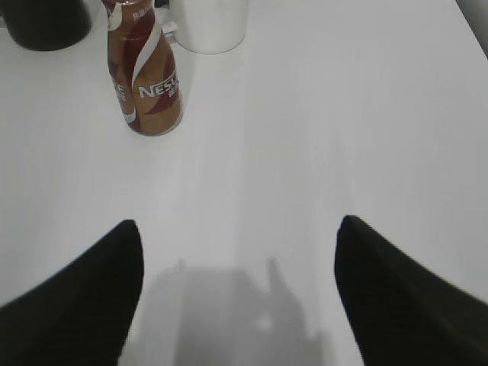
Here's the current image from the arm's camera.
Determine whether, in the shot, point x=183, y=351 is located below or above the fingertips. below
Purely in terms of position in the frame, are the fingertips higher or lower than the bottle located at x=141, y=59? lower
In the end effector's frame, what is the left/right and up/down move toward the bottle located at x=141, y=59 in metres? 0.074 m left and 0.030 m up
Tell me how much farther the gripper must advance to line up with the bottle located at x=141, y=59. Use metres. 0.203 m
